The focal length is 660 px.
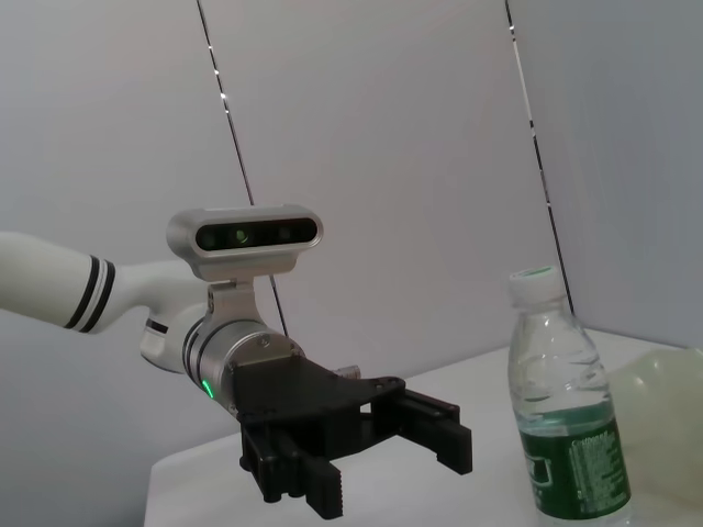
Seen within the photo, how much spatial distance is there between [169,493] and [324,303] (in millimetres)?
304

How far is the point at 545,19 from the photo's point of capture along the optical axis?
848 mm

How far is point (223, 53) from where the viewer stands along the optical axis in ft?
2.735

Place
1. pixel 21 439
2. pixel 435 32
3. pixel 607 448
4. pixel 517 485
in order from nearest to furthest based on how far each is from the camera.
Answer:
pixel 607 448
pixel 517 485
pixel 21 439
pixel 435 32

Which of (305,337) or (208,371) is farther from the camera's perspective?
(305,337)

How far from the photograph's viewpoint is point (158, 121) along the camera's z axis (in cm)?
81.9

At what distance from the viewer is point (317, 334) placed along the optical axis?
2.893 feet

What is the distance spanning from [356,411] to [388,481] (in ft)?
0.974

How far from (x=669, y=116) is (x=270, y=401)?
55.1 cm

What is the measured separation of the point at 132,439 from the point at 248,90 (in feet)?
1.501

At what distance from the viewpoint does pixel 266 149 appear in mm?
852

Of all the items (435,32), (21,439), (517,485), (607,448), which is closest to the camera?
(607,448)

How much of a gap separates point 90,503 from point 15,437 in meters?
0.118

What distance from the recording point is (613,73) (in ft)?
2.473

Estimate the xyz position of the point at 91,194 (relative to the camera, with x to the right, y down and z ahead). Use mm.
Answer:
(-321, -85, 806)

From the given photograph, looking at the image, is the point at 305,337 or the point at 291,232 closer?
the point at 291,232

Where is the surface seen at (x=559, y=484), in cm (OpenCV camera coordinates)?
(12.2, 13.4, 40.9)

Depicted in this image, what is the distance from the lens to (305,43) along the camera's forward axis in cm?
85.7

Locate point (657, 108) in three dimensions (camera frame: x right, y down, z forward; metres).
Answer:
(0.312, -0.164, 0.701)

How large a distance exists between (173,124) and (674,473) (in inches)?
25.81

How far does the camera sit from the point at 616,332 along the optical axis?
874 mm

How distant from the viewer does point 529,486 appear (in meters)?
0.529
